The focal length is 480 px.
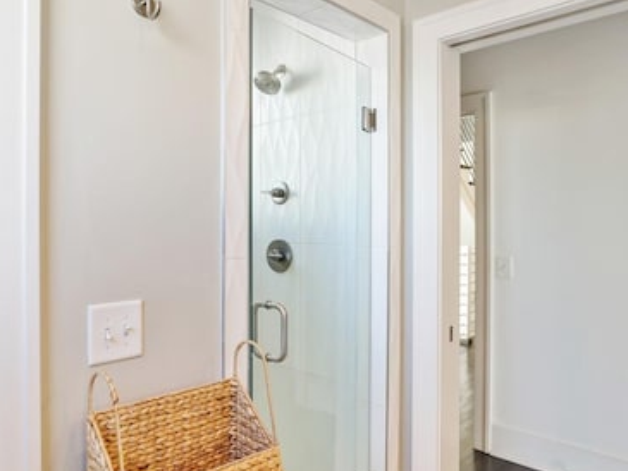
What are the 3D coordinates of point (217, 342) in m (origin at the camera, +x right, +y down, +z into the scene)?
(-0.26, 0.29, 1.26)

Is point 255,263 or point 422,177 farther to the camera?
point 422,177

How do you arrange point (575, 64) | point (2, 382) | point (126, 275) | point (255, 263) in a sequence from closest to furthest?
point (2, 382)
point (126, 275)
point (255, 263)
point (575, 64)

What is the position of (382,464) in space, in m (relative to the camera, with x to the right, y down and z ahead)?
(0.25, 0.88, 1.92)

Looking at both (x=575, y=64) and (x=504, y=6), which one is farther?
(x=575, y=64)

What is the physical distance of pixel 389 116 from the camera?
1.93 meters

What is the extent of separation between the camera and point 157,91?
110cm

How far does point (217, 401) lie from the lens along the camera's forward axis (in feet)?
4.00

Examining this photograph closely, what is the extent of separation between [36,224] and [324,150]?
1.22 metres

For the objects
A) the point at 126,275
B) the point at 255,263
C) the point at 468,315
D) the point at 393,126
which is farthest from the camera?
the point at 468,315

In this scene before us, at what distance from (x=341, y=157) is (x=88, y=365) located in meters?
1.27

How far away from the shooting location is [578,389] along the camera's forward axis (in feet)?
9.35

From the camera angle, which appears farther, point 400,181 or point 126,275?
point 400,181

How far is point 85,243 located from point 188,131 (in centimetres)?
39

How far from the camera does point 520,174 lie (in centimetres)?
302

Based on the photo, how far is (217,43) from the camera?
1.24m

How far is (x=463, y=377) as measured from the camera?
449cm

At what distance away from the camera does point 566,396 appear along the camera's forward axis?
114 inches

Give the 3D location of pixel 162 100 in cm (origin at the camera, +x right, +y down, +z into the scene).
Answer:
(-37, -33, 111)

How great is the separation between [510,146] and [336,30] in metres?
1.63

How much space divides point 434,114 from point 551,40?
4.73 ft

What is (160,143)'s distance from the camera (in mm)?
1108

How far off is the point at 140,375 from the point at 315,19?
1.36m
